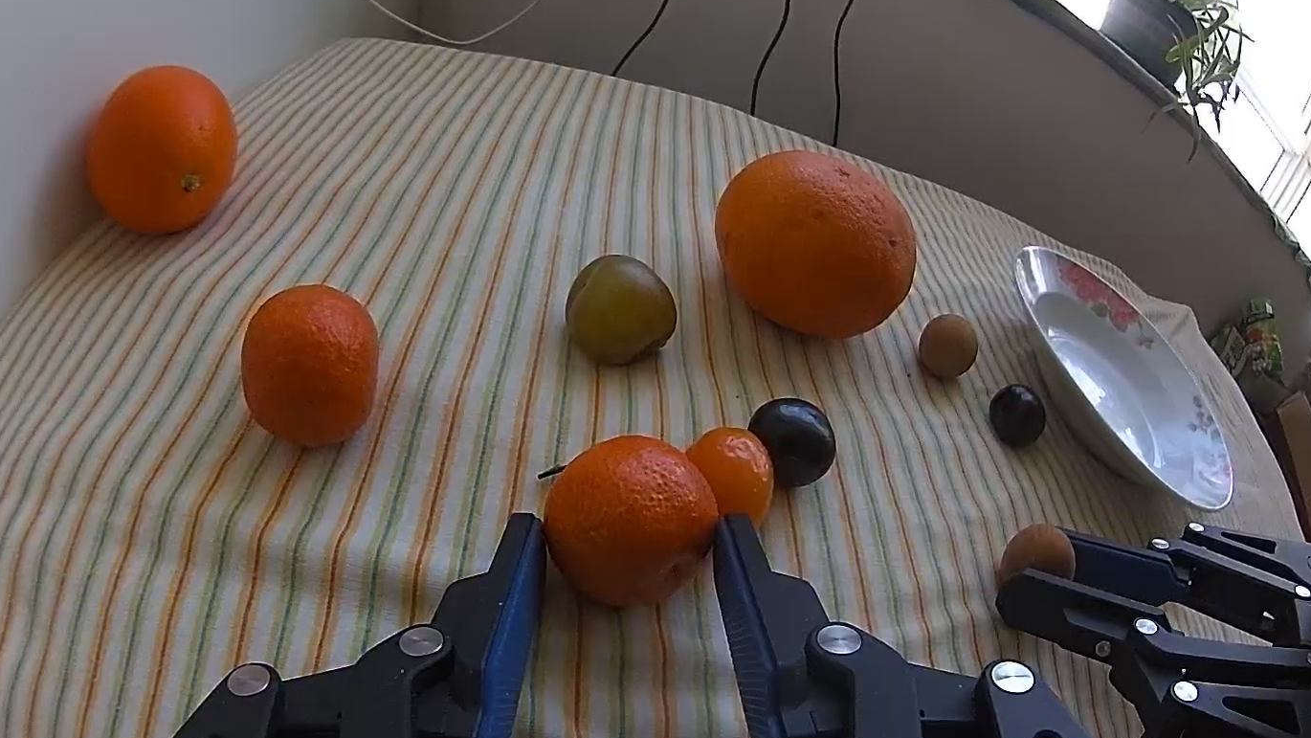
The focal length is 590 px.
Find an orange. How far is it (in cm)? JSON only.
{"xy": [163, 150], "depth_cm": 14.2}
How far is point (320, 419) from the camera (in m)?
0.117
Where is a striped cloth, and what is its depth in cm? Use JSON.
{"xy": [163, 505], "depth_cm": 10.3}
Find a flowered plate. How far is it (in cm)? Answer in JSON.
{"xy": [1119, 356], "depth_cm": 25.5}
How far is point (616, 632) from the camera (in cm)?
11.7
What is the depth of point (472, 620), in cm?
8.3
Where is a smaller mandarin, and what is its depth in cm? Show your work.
Pixel: (737, 470)
Edge pixels: (712, 429), (764, 518)
Size in pixels = sqrt((764 - 712)^2 + (518 - 429)^2) = 103 px
True size ≈ 2.5 cm
Distance from the camera = focal length * true size / size in pixels = 590 * 2.5 / 103 = 14.3 cm
